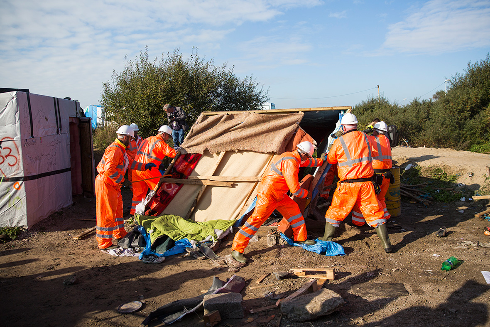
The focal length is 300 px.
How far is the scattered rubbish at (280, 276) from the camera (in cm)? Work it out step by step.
Opposite edges: (273, 273), (289, 272)
Real span ≈ 21.3 cm
Span in pixels = √((289 - 273)² + (273 - 272)²) = 16 px
Depth = focal length × real span / span in pixels = 300 × 21.3 / 16 = 399.4 cm
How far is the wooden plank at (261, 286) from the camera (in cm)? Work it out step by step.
Opposite edges: (249, 288), (274, 284)
Real span ≈ 33.0 cm
Span in pixels = √((274 - 249)² + (288 - 284)²) = 25 px
Depth = focal length × real span / span in pixels = 300 × 33.0 / 25 = 396.0 cm
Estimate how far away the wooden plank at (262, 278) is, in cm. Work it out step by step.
Opposite edges: (257, 284), (268, 272)
Real span ≈ 21.1 cm
Span in pixels = √((268 - 257)² + (284 - 272)²) = 16 px
Depth = focal length × real span / span in pixels = 300 × 21.1 / 16 = 395.6 cm
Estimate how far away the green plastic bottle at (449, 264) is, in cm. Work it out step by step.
Opposite edges: (441, 269), (457, 258)
Real span ≈ 26.0 cm
Span in pixels = √((457 - 441)² + (269 - 258)²) = 19 px
Depth = focal length × real span / span in pixels = 300 × 26.0 / 19 = 410.5 cm
